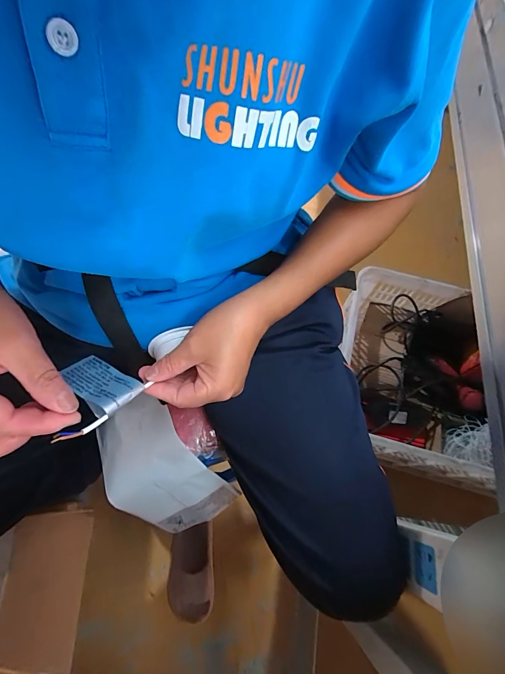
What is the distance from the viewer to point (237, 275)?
308 mm

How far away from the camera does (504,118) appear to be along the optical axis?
0.39m

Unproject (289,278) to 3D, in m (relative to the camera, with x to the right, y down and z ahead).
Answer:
(0.031, -0.049, 0.276)

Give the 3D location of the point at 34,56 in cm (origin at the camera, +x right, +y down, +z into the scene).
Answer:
(-9.8, -12.6, 14.6)

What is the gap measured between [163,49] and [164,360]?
0.20m

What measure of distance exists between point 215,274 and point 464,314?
2.706 feet

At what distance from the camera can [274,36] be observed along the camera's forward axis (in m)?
0.14

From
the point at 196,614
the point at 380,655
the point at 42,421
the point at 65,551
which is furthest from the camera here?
the point at 196,614

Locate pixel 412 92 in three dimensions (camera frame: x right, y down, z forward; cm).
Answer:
(8.3, -12.6, 16.8)

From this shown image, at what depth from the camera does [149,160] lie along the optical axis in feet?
0.59

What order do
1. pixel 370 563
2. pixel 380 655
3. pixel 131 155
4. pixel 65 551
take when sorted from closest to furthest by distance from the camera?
pixel 131 155 < pixel 370 563 < pixel 380 655 < pixel 65 551

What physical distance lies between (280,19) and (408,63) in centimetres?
6.8

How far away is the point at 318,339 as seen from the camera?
35.6 cm

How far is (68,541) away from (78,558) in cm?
4.3

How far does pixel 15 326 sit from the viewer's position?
0.20 meters

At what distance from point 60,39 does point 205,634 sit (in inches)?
38.50

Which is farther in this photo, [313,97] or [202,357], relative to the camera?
[202,357]

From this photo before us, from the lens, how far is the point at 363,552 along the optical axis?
298 mm

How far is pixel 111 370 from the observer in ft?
0.89

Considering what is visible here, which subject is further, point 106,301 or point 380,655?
point 380,655

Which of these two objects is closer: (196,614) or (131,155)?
(131,155)

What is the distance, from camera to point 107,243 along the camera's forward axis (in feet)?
0.70

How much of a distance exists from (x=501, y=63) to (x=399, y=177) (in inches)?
11.98
